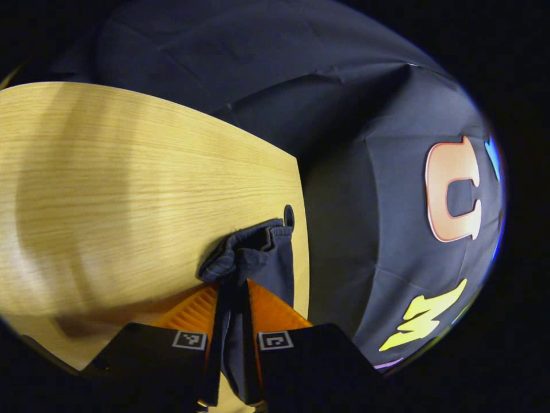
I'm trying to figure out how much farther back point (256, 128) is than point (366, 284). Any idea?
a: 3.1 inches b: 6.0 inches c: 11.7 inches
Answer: a
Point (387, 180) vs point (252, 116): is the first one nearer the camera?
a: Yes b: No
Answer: a
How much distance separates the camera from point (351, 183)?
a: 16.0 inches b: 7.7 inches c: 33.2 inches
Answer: a
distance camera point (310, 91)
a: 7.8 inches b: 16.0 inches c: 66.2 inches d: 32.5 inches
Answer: b
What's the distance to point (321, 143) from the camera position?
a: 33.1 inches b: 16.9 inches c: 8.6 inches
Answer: b
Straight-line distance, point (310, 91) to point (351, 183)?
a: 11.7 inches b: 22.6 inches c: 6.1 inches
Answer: a
